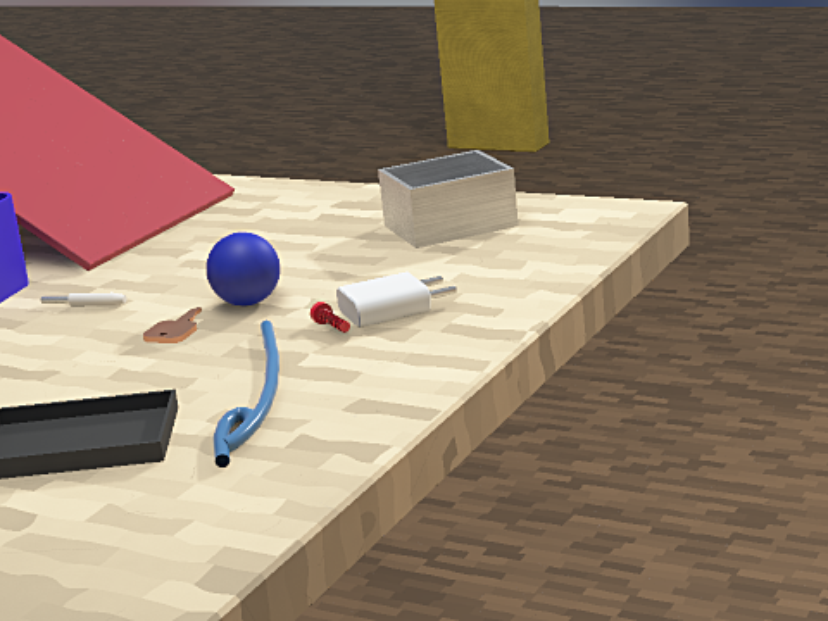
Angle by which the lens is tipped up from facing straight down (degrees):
70°
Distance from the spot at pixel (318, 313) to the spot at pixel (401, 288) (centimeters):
4 cm
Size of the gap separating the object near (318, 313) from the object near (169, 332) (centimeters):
6 cm
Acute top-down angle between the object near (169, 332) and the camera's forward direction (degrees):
23°
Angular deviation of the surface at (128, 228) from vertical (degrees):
60°
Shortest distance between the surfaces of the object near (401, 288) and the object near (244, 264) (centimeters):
4 cm
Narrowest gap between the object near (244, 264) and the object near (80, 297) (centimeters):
5 cm
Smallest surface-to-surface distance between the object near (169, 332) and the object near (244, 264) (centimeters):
1 cm
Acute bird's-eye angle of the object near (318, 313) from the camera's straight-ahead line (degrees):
27°
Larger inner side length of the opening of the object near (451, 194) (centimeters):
6 cm
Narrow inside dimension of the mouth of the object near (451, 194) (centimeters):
5 cm
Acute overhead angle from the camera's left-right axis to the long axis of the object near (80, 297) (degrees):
14°
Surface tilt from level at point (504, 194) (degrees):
90°
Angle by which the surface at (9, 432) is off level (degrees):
2°
